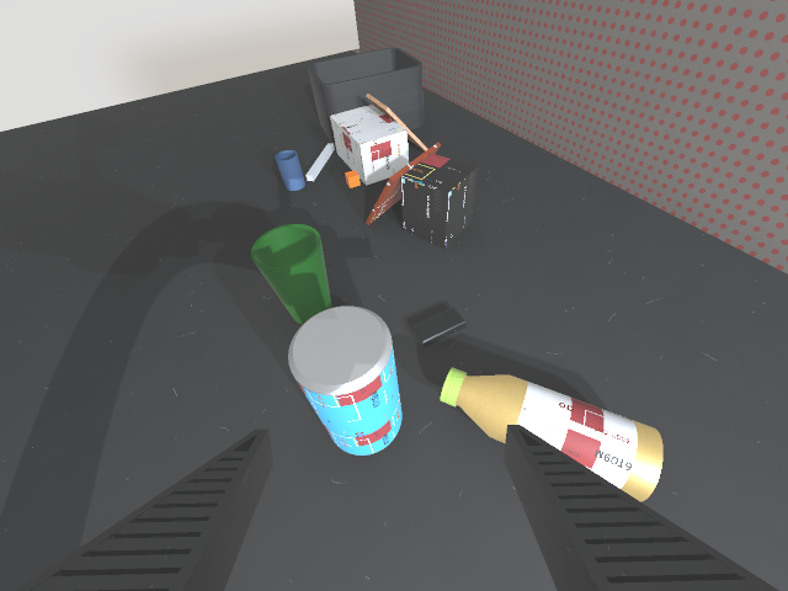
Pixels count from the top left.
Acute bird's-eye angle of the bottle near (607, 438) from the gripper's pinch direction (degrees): 28
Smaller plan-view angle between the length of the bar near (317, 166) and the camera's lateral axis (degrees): 78
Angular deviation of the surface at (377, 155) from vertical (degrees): 0
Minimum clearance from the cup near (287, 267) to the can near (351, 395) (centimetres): 8.1
